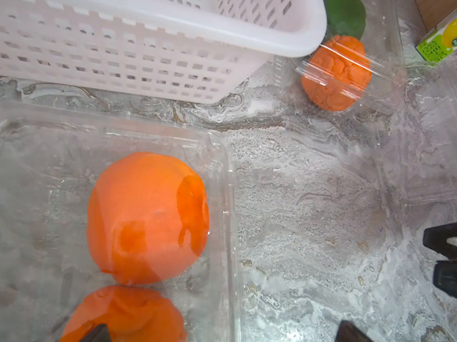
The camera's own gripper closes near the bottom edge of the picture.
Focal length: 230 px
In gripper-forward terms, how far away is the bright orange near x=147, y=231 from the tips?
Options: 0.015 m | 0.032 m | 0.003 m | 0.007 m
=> 0.032 m
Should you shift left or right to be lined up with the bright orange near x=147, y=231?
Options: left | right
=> left
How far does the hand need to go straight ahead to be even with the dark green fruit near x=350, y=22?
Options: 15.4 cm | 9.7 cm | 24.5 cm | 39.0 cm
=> 24.5 cm
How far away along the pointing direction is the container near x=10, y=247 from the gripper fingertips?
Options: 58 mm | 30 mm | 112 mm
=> 58 mm
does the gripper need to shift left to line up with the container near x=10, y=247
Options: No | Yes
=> Yes
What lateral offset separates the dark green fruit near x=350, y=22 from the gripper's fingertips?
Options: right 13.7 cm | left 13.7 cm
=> right 13.7 cm
